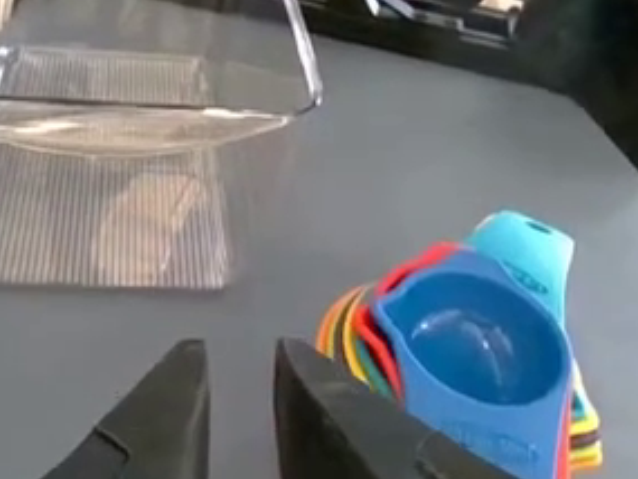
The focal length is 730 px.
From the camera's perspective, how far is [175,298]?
12.19 inches

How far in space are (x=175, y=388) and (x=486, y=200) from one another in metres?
0.348

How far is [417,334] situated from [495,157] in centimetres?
23.8

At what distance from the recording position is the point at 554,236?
11.81 inches

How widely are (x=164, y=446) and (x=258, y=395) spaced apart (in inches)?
8.42

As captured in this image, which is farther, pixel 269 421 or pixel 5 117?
pixel 269 421

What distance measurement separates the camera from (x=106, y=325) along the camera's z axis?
288mm

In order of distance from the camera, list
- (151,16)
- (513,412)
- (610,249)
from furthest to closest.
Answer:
(151,16)
(610,249)
(513,412)

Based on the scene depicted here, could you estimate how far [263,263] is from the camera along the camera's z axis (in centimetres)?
33.8

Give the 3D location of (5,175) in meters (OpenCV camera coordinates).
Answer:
(-0.115, -0.024, 0.256)

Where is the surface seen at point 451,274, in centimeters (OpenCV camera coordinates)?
(4.1, 1.1, 24.6)

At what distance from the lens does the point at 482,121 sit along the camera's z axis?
480 mm

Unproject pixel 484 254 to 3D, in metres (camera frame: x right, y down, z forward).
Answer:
(0.056, 0.005, 0.270)

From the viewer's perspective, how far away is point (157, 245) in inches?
11.70

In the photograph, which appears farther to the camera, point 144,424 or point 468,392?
point 468,392

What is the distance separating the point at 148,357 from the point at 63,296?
1.89 inches

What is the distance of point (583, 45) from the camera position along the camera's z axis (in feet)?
0.881

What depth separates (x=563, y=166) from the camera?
0.457m

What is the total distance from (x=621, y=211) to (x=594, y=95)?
180mm

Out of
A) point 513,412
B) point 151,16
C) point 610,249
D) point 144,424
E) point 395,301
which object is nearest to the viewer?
point 144,424

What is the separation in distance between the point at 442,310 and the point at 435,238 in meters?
0.138

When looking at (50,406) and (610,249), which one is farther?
(610,249)

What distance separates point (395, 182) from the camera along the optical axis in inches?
16.15
